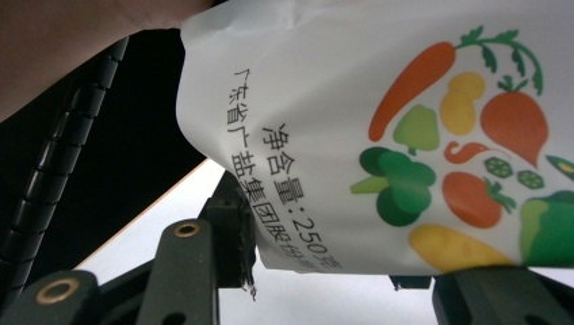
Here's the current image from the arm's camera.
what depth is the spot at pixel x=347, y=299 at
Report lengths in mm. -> 194
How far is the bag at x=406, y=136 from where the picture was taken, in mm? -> 58
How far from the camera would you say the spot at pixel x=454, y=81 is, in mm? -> 55
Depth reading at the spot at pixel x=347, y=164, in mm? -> 61
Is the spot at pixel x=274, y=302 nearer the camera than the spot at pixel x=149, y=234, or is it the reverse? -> spot at pixel x=274, y=302
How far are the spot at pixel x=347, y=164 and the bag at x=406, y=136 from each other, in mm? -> 13
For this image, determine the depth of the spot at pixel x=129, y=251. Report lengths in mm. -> 339
